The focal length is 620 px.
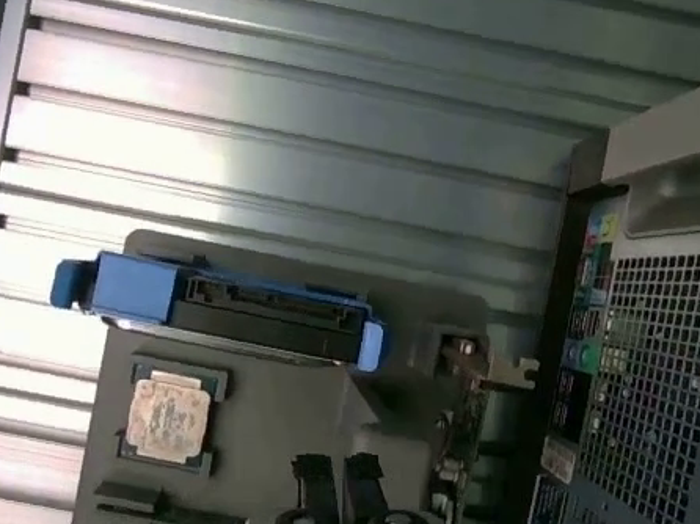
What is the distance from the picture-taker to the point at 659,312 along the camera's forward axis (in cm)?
27.8

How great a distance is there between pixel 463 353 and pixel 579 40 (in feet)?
0.67

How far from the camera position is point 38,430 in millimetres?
347

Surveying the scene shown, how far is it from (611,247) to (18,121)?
0.34 metres

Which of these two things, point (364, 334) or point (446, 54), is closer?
point (364, 334)

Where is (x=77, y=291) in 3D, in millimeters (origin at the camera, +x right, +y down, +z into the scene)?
(-90, 10, 198)

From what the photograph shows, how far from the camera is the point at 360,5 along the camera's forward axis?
0.37m

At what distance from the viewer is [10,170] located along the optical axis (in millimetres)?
348

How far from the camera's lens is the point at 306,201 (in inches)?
14.21

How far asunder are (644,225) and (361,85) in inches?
6.67

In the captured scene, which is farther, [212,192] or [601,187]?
[212,192]

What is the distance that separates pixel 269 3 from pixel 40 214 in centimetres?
18.2

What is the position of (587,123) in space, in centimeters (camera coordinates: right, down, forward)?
(13.9, -8.1, 37.5)

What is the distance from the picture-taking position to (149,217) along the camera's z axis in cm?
35.6

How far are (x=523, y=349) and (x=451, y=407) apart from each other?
0.06 meters

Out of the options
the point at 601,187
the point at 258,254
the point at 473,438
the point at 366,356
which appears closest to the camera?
the point at 366,356

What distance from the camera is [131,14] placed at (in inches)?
14.03

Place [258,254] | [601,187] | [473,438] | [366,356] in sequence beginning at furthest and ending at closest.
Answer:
[258,254]
[601,187]
[473,438]
[366,356]

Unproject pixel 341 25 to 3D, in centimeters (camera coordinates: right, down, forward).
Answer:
(-0.5, -13.7, 36.5)

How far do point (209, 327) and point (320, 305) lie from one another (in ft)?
0.13

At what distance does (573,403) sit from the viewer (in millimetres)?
335

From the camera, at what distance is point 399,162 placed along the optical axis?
1.202 ft

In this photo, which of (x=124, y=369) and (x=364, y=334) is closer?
(x=364, y=334)
